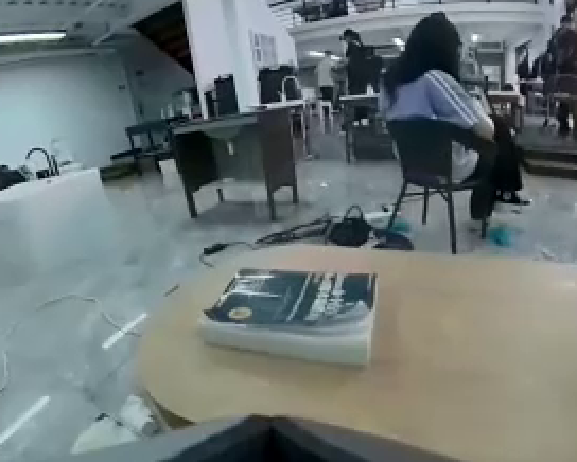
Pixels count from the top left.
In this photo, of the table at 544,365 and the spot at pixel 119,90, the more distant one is the spot at pixel 119,90.
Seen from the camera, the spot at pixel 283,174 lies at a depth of 235.4cm.
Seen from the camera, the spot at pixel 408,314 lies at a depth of 48.4cm.
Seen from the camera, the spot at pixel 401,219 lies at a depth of 201.4cm.
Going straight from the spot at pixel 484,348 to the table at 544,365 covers 8.5cm.
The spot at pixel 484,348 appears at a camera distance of 39.2cm.
